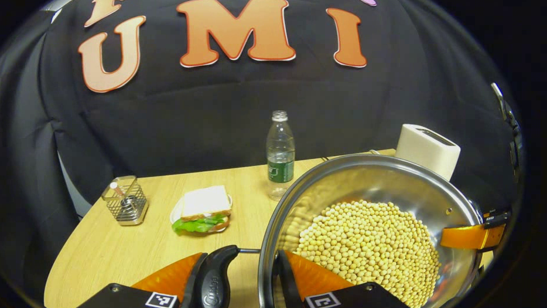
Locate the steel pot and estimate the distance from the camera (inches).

(375,179), 8.8in

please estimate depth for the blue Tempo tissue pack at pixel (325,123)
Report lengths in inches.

blue Tempo tissue pack not visible

